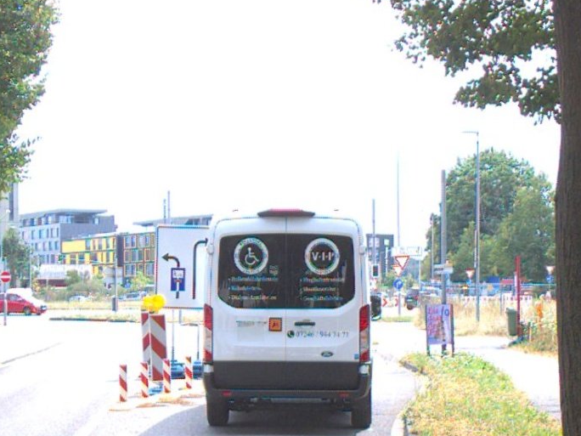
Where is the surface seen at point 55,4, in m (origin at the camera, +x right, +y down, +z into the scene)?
(-5.27, -4.55, 30.94)

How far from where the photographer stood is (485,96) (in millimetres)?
11652

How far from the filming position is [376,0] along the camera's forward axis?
11.3 m

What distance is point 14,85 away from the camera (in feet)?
105

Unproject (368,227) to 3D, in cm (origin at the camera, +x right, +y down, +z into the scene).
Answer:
(88, 11, 1553)

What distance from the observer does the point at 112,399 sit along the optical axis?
825 inches

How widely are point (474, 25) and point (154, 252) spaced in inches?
646

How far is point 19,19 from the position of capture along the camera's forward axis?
3029 centimetres

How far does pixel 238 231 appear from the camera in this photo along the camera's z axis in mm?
15439

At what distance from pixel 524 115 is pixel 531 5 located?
0.86m

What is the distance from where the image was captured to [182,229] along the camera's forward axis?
2739 cm

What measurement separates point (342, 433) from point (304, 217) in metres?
2.46

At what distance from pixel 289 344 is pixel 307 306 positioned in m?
0.46

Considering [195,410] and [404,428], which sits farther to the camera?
[195,410]

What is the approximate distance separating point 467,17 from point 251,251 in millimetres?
5018

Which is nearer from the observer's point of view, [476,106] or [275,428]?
[476,106]

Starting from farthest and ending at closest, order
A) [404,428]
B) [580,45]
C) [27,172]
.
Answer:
[27,172] → [404,428] → [580,45]

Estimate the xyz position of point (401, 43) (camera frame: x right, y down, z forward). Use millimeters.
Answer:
(943, -1413, 11856)

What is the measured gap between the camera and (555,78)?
1138 cm

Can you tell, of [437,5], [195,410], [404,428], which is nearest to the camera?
[437,5]

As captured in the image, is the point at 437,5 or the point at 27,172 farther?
the point at 27,172

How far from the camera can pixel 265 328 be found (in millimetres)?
15249

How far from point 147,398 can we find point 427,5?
399 inches
